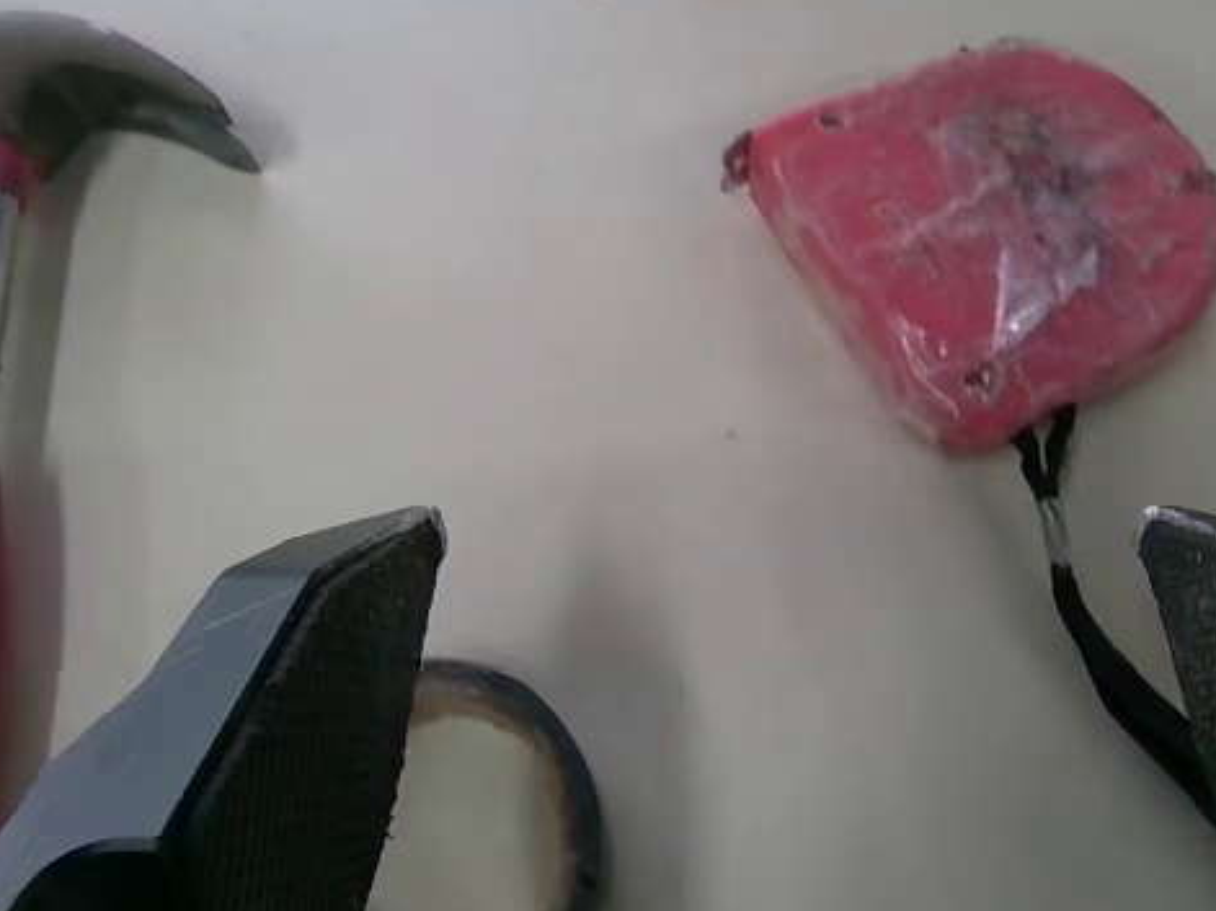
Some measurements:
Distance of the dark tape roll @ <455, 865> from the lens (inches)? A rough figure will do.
approx. 5 inches

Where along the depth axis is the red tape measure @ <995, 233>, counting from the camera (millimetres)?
approx. 137 millimetres

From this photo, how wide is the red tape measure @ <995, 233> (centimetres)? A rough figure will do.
approx. 6 centimetres

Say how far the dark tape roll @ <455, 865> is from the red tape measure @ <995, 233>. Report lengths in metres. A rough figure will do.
approx. 0.10 metres

